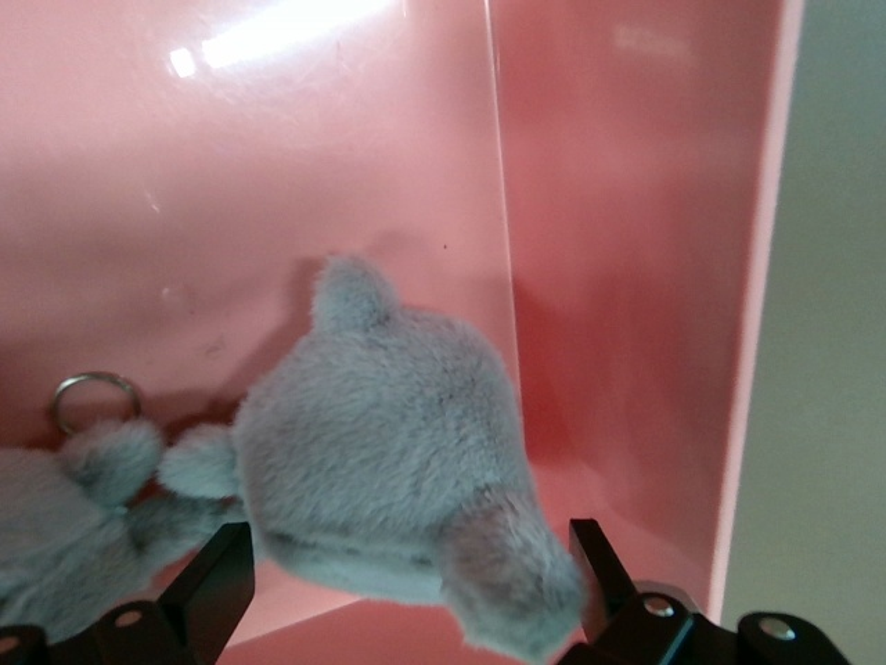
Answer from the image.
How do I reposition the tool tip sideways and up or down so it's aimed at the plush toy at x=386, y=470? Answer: Left: 4 mm, up: 30 mm.
